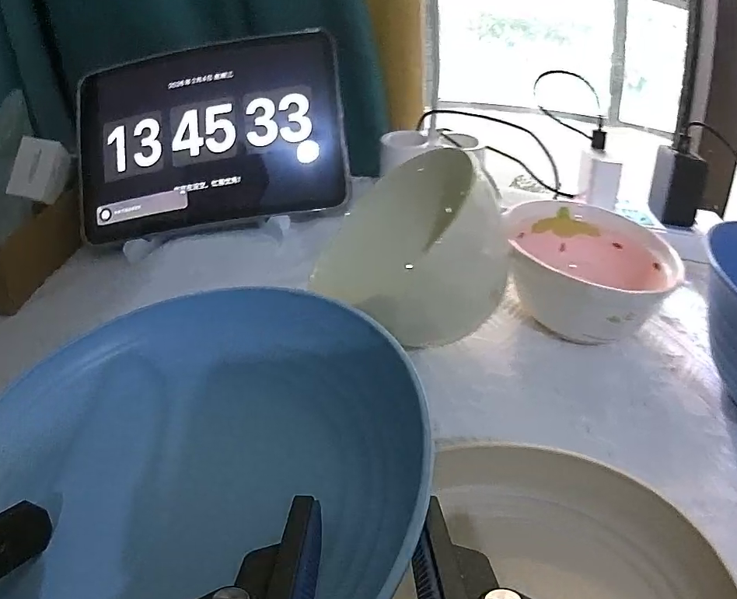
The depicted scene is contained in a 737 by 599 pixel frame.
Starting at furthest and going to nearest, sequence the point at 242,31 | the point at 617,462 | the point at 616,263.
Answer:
the point at 242,31, the point at 616,263, the point at 617,462

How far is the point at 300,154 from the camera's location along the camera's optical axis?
40.3 centimetres

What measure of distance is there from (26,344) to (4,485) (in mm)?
201

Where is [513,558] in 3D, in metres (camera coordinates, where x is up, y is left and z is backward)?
(-0.103, -0.060, -0.166)

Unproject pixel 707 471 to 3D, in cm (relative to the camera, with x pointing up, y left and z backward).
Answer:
(-8.0, -17.7, -19.0)

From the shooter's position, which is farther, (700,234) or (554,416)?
(700,234)

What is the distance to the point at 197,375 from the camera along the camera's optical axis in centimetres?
18.6

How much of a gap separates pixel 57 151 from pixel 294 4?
0.784 feet

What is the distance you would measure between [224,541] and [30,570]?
0.248 feet

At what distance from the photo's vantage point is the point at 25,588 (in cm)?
10.9

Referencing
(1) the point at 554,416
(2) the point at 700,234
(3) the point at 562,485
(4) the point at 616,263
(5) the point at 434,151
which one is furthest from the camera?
(2) the point at 700,234

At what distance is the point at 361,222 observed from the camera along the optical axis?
1.010ft

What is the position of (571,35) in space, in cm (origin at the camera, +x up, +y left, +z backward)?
(108.9, -79.1, -158.0)

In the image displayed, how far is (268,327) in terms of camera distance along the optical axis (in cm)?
18.4

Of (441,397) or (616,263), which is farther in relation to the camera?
(616,263)

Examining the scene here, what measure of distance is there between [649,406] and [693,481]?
0.053 meters

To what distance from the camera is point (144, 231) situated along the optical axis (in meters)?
0.391

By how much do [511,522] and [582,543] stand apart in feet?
0.106

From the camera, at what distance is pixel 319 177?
406 millimetres

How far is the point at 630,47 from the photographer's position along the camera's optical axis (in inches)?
60.21

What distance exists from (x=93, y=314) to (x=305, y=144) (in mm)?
224

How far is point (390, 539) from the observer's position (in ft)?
0.358
